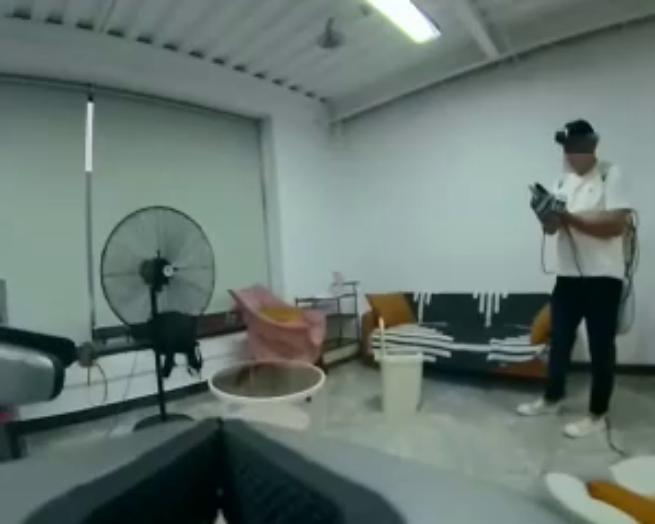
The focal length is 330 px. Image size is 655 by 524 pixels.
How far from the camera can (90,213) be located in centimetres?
201.8

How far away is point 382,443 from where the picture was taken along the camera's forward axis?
1840 mm

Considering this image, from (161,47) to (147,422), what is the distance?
294.0 cm

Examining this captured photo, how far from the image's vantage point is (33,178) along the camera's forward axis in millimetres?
1678

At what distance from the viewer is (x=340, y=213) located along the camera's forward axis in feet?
13.145

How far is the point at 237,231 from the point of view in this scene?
3108 mm

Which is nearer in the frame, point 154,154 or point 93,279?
point 93,279

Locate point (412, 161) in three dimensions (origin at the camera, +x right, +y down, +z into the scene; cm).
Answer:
(92.9, -104.9, 351.3)

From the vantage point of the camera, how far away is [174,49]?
2285 millimetres

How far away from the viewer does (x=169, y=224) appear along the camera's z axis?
5.850ft

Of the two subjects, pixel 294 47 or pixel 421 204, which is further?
pixel 421 204

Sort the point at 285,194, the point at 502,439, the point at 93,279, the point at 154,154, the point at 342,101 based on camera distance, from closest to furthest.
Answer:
the point at 502,439 → the point at 93,279 → the point at 154,154 → the point at 285,194 → the point at 342,101

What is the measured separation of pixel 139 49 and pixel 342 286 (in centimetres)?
296.9

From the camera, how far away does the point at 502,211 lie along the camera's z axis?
3017 millimetres

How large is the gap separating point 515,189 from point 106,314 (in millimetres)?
3623

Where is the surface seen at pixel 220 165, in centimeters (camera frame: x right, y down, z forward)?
(-99.8, -93.8, 296.6)

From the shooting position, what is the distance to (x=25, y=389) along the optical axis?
109mm

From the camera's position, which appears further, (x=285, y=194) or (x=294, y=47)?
(x=285, y=194)

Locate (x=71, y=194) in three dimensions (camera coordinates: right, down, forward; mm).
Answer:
(-1845, -512, 1897)

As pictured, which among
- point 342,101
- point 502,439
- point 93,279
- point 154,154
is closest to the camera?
point 502,439

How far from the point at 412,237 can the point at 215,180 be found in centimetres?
209.9

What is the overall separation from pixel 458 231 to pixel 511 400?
1.608 metres

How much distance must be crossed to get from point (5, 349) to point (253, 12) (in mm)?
2757
